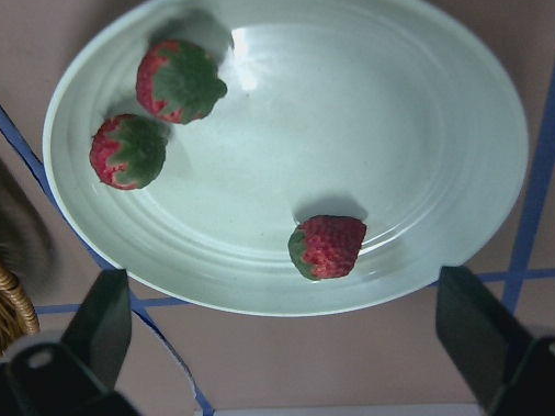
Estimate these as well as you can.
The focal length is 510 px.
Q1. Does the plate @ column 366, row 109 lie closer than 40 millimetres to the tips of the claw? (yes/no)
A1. No.

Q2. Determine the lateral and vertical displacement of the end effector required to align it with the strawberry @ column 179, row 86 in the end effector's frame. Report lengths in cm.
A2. It's 3.5 centimetres left and 5.6 centimetres up in the gripper's frame.

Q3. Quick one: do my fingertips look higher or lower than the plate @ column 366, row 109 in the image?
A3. The fingertips are lower in the image.

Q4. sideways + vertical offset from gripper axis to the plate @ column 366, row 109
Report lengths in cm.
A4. To center the plate @ column 366, row 109 on the tool axis, the gripper moves 3.6 centimetres right and 4.5 centimetres up.

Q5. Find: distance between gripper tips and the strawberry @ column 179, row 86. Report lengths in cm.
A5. Around 7.2 centimetres, I'd say.

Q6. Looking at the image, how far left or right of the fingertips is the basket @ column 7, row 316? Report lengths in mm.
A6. I'd say 161 millimetres left.

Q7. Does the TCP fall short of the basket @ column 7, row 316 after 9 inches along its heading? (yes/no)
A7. No.

